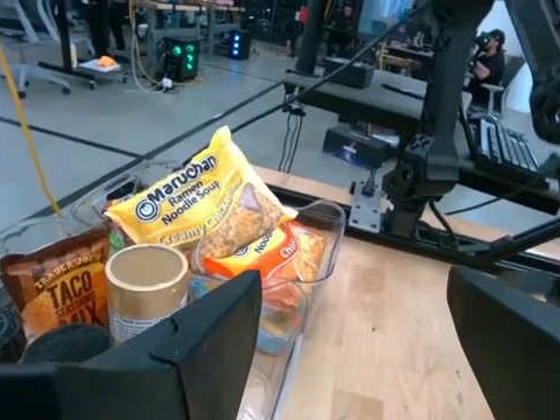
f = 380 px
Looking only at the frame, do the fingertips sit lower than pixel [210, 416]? No.
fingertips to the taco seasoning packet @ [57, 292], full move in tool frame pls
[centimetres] Looks like 20.8 centimeters to the left, 9.8 centimeters down and 14.9 centimeters forward.
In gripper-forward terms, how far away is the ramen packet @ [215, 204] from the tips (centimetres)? 25.7 centimeters.
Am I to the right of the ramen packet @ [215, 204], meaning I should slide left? Yes.
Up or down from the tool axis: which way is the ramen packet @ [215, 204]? For pointing at the ramen packet @ [215, 204], the required vertical shift in gripper coordinates is down.
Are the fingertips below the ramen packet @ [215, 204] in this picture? Yes.
